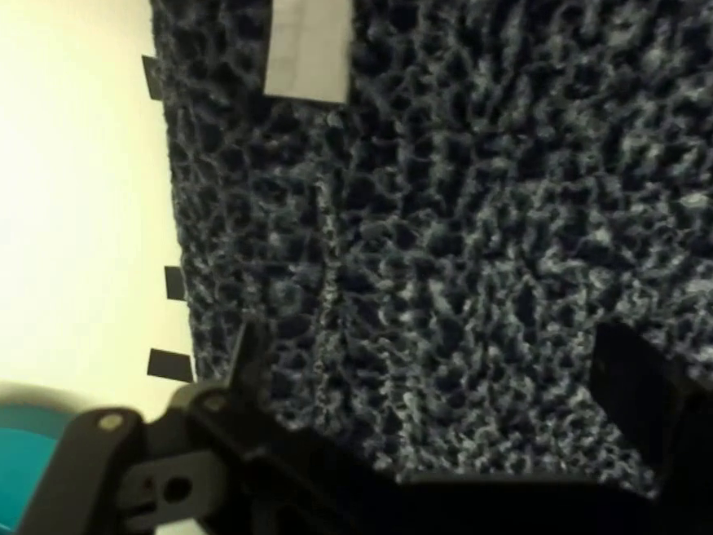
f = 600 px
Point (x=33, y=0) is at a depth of 23.3 centimetres.
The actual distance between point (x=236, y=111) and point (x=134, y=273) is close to 14.7 centimetres.
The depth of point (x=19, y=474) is 33.8 centimetres.
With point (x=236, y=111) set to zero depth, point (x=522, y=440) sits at 5.0 centimetres.
